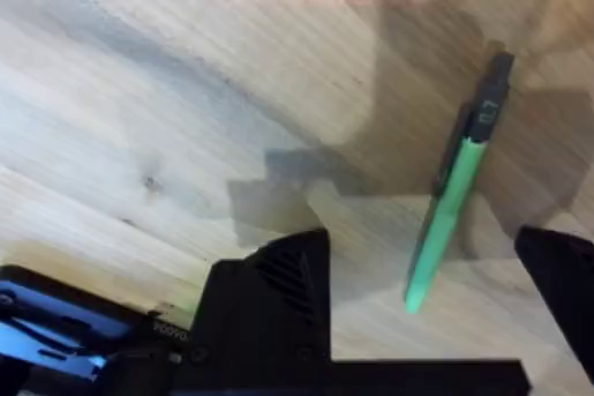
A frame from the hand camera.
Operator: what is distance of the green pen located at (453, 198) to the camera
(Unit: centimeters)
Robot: 19 centimeters
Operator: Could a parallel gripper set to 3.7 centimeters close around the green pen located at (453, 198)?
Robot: yes
